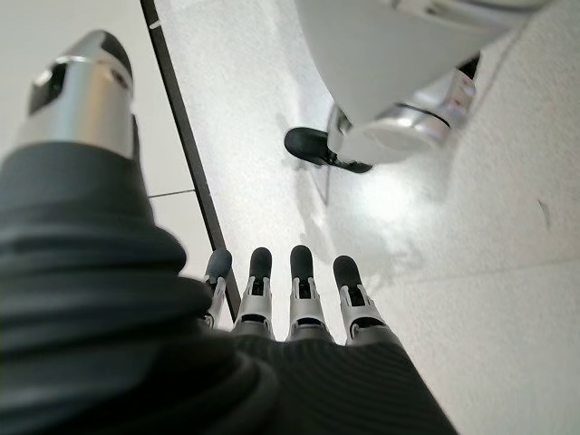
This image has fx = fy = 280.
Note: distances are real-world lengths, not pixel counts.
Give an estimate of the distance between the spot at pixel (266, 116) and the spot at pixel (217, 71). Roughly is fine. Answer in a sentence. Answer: A straight line from the spot at pixel (266, 116) to the spot at pixel (217, 71) would be 137 millimetres long.
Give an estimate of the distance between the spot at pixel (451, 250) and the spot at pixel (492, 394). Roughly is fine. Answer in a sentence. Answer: A straight line from the spot at pixel (451, 250) to the spot at pixel (492, 394) would be 293 millimetres long.
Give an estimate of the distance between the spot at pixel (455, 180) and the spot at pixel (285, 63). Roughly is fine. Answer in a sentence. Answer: A straight line from the spot at pixel (455, 180) to the spot at pixel (285, 63) would be 382 millimetres long.
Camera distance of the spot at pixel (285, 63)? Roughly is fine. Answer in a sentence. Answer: The depth at the spot at pixel (285, 63) is 559 millimetres.
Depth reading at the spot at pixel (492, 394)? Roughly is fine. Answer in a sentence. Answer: The z-distance from the camera to the spot at pixel (492, 394) is 561 millimetres.
